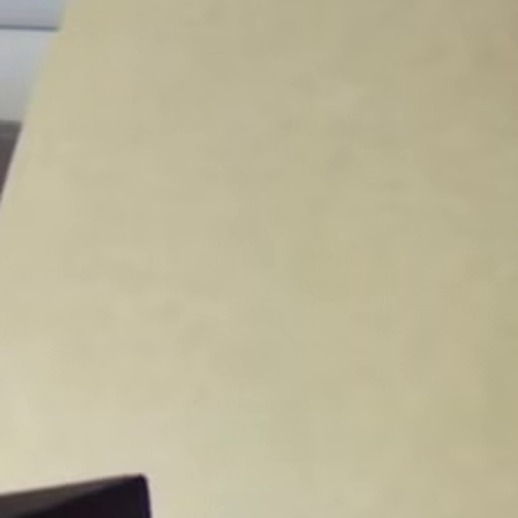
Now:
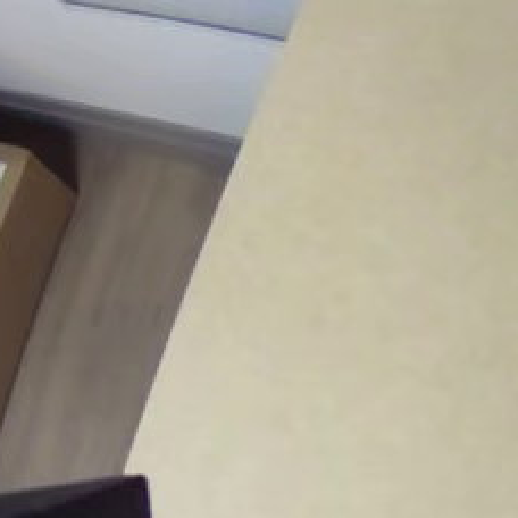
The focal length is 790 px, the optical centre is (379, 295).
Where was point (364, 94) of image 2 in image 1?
[117, 108]
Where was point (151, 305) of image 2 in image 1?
hidden
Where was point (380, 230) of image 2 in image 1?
[139, 247]
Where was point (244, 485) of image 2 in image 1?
hidden
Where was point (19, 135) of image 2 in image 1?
out of view
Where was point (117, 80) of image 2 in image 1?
out of view
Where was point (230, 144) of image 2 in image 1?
hidden
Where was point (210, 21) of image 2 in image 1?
[51, 27]
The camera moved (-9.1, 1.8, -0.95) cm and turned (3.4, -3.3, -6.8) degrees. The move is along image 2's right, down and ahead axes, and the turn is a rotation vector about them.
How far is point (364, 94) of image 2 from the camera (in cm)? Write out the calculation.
Same point in image 1: (117, 108)
Lens distortion: too large to triangulate
Estimated depth ≈ 39.4 cm
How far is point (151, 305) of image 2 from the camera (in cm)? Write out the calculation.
Same point in image 1: hidden, so can't triangulate
Estimated depth ≈ 128.3 cm
